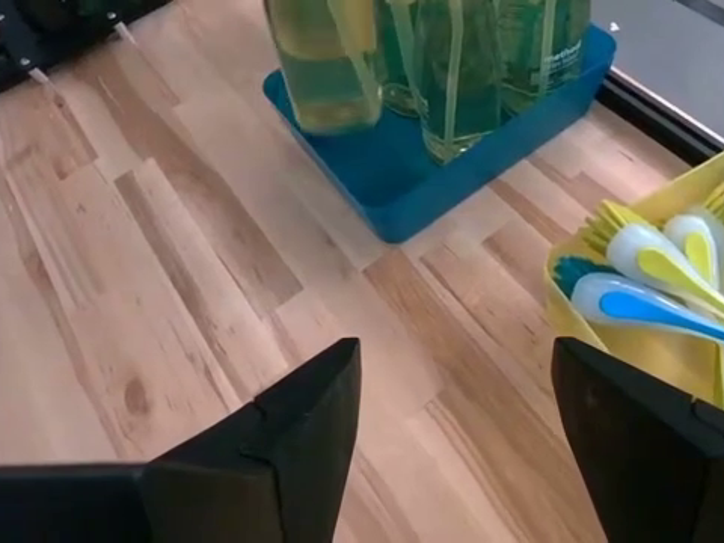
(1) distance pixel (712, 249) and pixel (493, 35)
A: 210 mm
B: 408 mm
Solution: A
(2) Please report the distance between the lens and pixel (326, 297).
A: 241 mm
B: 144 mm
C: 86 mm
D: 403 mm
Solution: D
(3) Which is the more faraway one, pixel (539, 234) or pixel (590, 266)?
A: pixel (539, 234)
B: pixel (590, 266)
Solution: A
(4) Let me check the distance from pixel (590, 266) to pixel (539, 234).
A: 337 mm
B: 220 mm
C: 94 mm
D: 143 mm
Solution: C
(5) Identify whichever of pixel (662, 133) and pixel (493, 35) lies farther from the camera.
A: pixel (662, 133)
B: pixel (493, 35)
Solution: A
